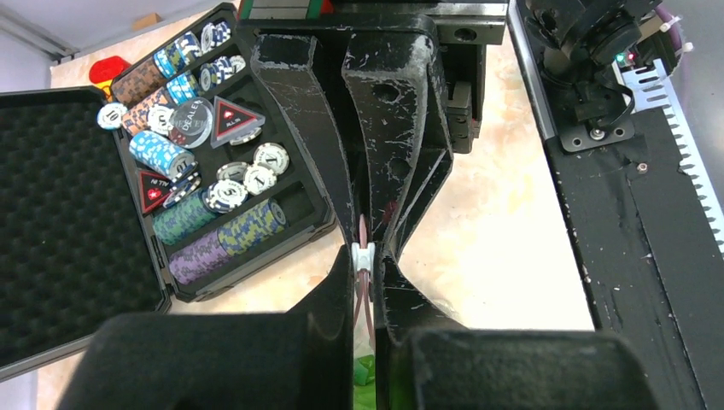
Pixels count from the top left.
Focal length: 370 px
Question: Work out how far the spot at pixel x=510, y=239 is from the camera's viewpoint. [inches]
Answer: ~15.3 inches

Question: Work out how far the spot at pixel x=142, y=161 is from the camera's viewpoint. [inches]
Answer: ~17.4 inches

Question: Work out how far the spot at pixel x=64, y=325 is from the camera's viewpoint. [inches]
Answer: ~15.0 inches

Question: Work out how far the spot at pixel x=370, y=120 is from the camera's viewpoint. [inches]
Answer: ~4.4 inches

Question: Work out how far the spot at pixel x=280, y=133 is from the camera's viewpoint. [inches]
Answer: ~16.6 inches

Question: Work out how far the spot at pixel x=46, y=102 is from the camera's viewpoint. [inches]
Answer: ~18.8 inches

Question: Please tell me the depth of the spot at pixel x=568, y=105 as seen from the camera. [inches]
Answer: ~15.3 inches

